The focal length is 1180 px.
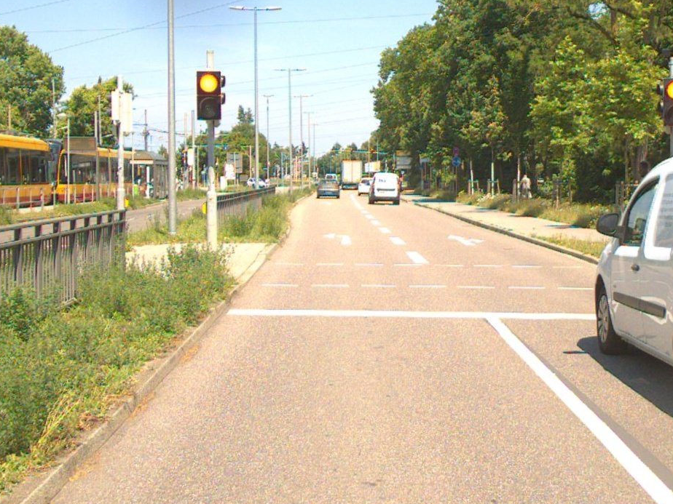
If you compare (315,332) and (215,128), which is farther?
(215,128)

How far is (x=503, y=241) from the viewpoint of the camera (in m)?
28.9

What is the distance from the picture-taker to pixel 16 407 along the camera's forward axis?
20.0 ft

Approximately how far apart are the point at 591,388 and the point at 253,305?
615cm

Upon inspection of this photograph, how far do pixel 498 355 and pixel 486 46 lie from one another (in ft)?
207

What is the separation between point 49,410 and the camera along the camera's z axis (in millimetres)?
6380

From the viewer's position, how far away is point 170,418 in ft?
24.8

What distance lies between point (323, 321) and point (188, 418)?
17.0 feet

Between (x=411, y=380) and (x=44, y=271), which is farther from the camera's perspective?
(x=44, y=271)

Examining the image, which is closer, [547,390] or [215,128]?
[547,390]

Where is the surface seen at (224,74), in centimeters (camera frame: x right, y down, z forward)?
(-177, -268, 1858)

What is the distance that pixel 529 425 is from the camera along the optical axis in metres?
7.36

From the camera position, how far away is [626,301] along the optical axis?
32.6ft

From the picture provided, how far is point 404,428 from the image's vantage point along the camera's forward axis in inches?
288

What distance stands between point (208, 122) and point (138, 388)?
10.8m

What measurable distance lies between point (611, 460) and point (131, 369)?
368 cm

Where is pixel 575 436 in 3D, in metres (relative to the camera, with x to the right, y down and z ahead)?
(1.43, 1.05, 7.04)

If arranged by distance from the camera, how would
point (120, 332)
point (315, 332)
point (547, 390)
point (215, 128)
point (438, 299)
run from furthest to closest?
1. point (215, 128)
2. point (438, 299)
3. point (315, 332)
4. point (120, 332)
5. point (547, 390)

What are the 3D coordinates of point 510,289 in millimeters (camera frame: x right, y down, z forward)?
(2444, 503, 16422)

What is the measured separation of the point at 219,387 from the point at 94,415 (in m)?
1.81

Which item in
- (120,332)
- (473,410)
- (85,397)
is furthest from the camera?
(120,332)

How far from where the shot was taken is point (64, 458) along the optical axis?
613cm

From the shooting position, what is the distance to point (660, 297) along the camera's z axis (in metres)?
8.71
